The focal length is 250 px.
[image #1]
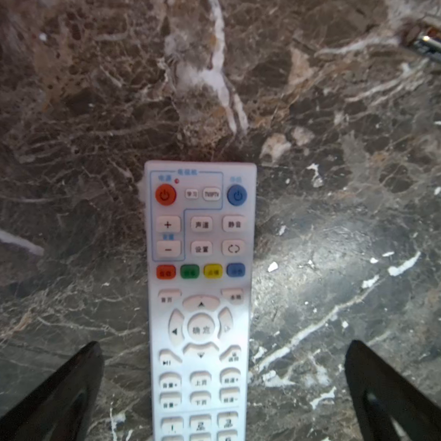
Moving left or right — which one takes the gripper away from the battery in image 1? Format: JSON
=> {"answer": "left"}
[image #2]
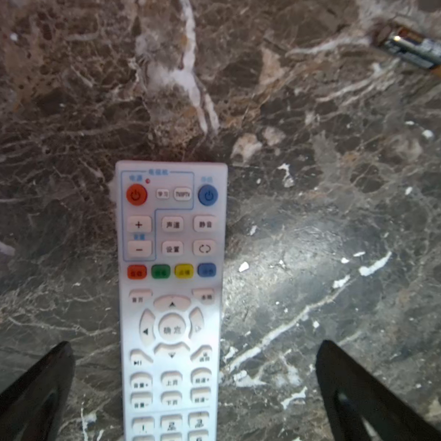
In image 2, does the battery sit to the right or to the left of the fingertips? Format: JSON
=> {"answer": "right"}
